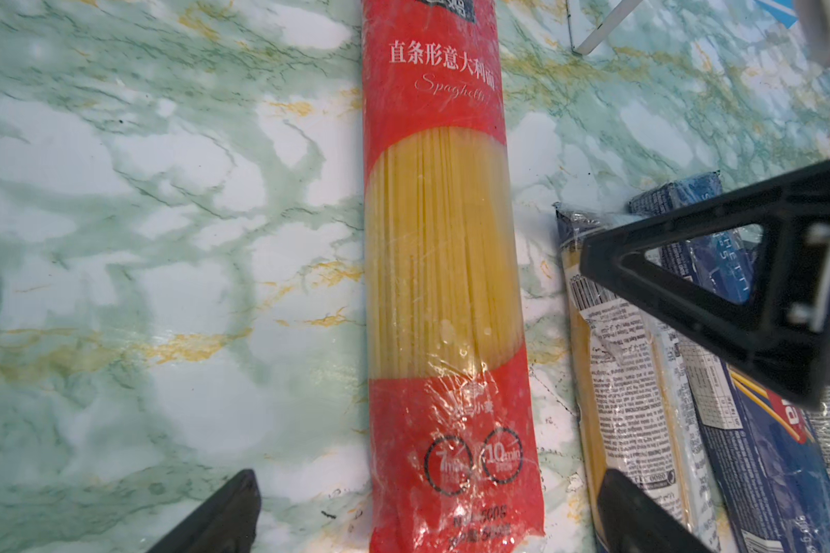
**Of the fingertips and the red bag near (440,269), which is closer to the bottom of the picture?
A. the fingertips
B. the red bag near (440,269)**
A.

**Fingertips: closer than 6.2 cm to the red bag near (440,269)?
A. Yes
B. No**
B.

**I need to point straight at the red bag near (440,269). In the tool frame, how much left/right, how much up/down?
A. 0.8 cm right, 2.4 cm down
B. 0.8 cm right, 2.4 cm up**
B.

